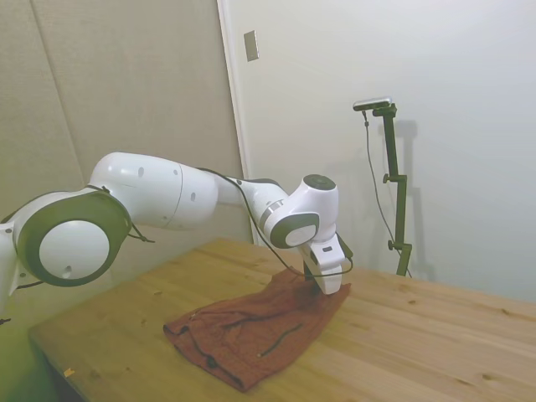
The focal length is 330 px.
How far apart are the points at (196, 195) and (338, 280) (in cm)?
39.4
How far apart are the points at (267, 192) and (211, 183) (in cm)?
19.3
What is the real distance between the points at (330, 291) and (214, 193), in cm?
37.2
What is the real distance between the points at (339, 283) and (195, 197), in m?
0.404
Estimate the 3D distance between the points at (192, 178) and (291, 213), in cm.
22.3
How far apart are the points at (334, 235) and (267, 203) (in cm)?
17.8
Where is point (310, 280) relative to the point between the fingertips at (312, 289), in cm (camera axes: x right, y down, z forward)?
-0.6, -2.1, 0.6
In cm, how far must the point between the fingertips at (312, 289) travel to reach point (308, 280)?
2.7
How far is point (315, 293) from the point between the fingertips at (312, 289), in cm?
3.7
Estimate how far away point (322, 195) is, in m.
0.652
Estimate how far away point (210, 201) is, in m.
0.520
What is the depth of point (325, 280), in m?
0.715
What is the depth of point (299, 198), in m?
0.655
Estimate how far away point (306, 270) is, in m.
0.861
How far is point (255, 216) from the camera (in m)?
0.698
